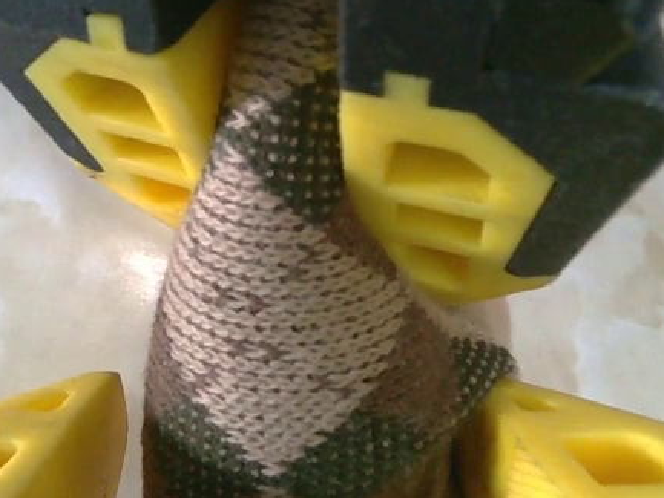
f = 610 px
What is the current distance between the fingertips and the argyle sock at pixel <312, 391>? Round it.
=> 3 centimetres.
